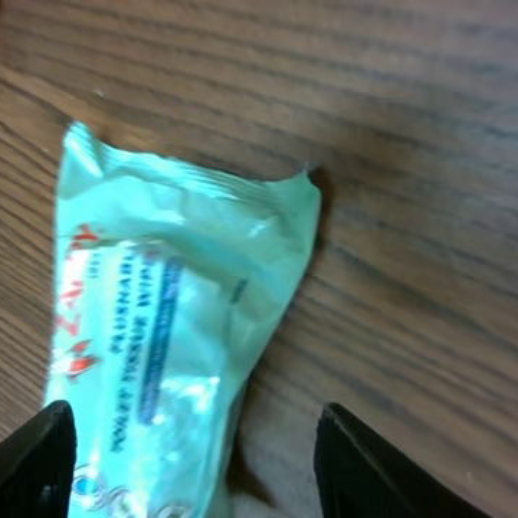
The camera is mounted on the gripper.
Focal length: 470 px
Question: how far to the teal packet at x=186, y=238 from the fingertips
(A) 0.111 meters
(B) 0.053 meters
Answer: (B)

